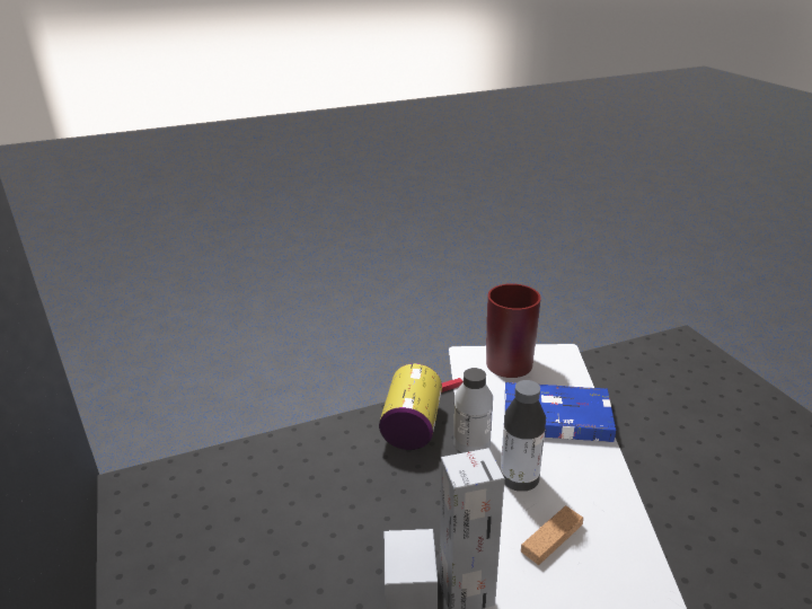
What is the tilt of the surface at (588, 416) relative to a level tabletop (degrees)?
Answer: 0
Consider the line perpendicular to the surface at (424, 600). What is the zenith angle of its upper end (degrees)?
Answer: 90
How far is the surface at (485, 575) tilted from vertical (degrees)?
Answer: 0
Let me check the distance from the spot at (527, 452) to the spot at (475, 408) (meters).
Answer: 0.090
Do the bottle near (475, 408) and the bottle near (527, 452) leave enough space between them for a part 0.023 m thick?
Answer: yes
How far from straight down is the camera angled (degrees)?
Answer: 60
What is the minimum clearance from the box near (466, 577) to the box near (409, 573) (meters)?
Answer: 0.005
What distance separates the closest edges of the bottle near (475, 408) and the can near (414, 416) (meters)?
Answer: 0.026
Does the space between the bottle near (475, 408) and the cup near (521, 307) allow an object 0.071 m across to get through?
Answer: yes
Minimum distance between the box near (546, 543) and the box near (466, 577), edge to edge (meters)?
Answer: 0.055
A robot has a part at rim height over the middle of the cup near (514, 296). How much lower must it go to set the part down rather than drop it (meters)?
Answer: 0.124
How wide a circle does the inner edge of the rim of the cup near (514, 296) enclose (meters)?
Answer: 0.074
